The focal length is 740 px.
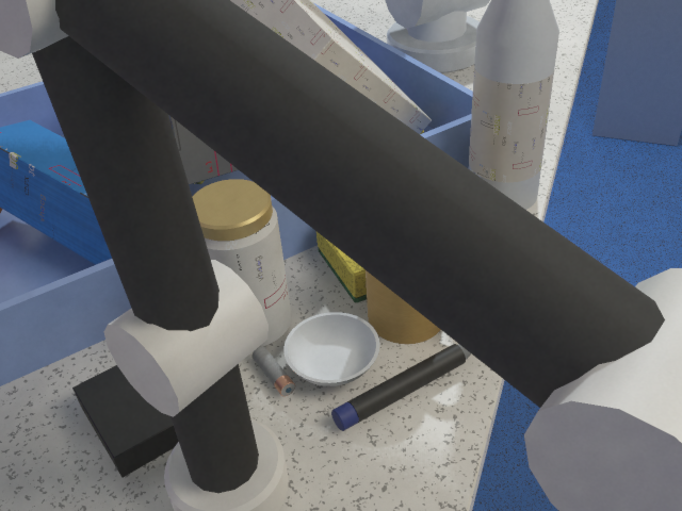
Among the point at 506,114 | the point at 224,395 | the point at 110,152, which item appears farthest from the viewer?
the point at 506,114

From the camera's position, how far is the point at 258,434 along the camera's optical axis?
534 millimetres

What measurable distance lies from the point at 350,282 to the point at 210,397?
25.9cm

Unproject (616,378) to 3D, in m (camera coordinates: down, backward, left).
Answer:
(0.034, -0.203, -0.076)

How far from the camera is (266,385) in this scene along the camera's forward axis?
0.615 metres

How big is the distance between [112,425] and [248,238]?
17.5cm

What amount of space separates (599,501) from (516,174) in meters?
0.557

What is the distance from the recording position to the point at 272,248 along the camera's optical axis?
59.2cm

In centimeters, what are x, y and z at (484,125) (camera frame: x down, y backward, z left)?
(-12.8, -72.3, -14.1)

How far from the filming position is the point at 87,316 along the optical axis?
645 millimetres

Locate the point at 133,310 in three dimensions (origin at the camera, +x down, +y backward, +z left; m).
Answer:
(0.030, -0.404, 0.113)

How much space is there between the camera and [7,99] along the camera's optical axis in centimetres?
89.7

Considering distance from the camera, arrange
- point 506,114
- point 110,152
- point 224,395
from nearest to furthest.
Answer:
point 110,152, point 224,395, point 506,114

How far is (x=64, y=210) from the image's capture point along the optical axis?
2.290ft

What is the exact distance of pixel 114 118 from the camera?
1.077ft

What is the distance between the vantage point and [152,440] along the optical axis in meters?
0.553

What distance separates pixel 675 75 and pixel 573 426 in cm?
213.3

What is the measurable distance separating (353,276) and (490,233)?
439 millimetres

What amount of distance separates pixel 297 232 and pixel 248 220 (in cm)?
16.9

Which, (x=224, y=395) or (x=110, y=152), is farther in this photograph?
(x=224, y=395)

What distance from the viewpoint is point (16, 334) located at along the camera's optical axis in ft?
2.019
